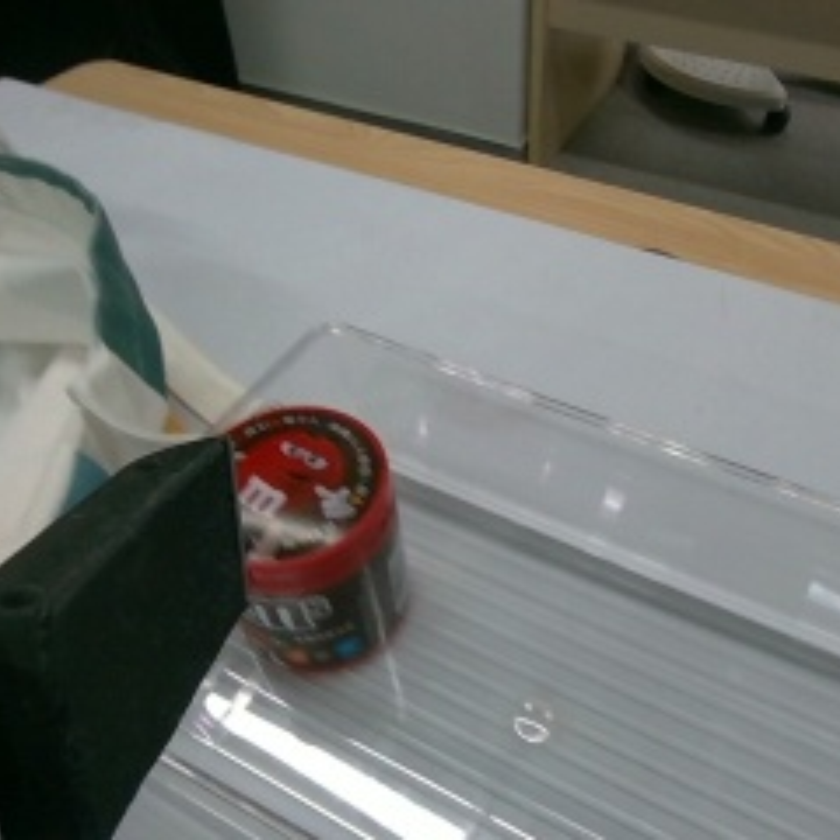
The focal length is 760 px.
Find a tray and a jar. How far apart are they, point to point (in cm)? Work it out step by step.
Tray: at (747, 526), depth ≈ 32.5 cm
Jar: at (316, 533), depth ≈ 22.5 cm
Difference in the image plane ≈ 16.0 cm
Depth difference = 32.5 - 22.5 = 10.0 cm
Straight-line distance = √(difference in the image plane² + depth difference²) = √(16.0² + 10.0²) = 18.9 cm
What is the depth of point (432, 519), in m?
0.325
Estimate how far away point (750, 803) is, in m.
0.251
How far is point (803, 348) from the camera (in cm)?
40.1
